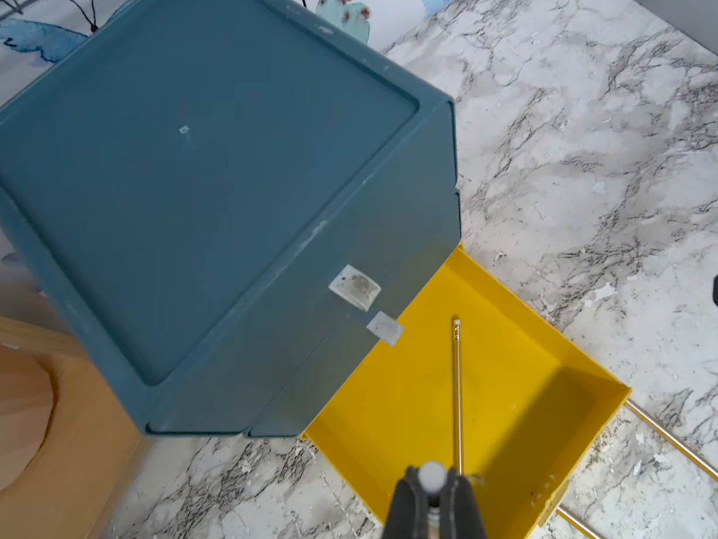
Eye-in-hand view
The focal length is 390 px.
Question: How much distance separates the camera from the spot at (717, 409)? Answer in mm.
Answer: About 284 mm from the camera.

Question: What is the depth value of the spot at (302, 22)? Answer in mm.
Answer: Depth: 216 mm.

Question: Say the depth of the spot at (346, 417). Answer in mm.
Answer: About 362 mm.

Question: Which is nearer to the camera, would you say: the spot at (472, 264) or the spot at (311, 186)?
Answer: Going with the spot at (311, 186).

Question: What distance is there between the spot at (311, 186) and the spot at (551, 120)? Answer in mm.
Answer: It comes to 356 mm.

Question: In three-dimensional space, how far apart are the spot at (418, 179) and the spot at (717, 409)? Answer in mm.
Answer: I'd say 318 mm.

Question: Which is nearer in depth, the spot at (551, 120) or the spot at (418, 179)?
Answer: The spot at (418, 179) is closer to the camera.

